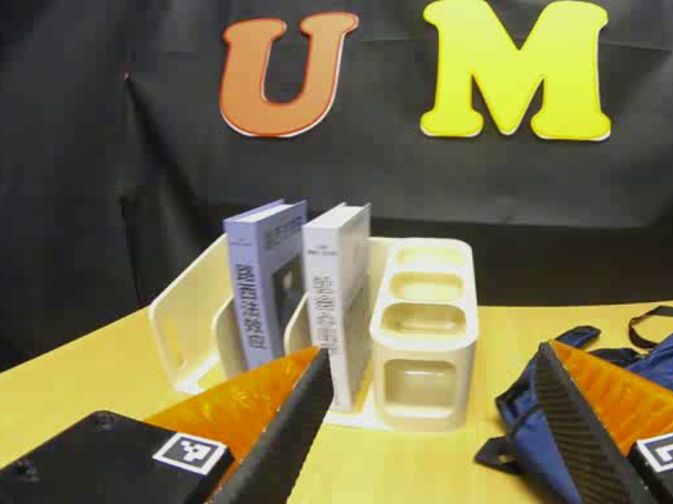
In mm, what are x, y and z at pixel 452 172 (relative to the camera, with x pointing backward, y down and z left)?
(-678, -156, -201)

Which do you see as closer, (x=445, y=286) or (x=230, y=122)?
(x=445, y=286)

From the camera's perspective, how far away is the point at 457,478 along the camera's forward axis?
1.028 ft

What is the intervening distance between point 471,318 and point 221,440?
0.319 meters

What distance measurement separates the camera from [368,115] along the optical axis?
712mm

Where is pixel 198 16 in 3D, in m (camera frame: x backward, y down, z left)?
(-0.768, -0.585, 0.365)

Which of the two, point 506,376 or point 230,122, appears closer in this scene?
point 506,376

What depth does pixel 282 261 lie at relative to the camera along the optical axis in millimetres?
464

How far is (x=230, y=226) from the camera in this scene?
0.387 m

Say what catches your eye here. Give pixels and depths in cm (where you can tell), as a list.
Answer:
- cream bookshelf (422, 342): 35.6 cm
- table (407, 496)

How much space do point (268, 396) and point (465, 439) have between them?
0.330 meters

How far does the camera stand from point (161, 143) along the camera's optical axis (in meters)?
0.857

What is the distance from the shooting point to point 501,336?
1.881 ft

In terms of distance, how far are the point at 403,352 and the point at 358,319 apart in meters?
0.124

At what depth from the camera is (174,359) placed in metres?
0.454

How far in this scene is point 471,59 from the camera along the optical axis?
24.16 inches

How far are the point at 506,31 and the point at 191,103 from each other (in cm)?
67.7

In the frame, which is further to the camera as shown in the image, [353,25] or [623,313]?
[353,25]
